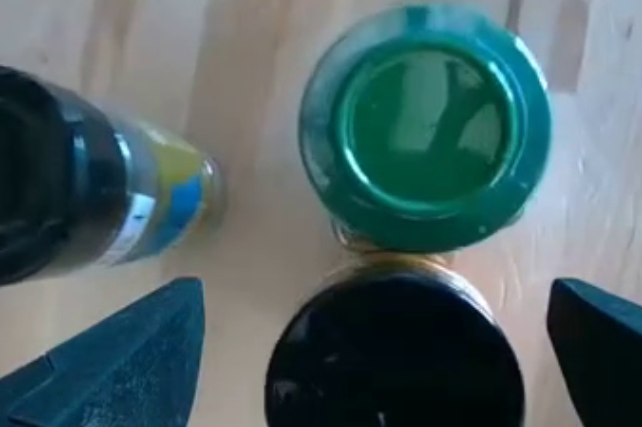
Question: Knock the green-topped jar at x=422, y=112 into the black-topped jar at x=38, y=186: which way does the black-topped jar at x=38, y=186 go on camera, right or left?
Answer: Left.

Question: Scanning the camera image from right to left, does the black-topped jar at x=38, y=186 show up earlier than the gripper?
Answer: No.

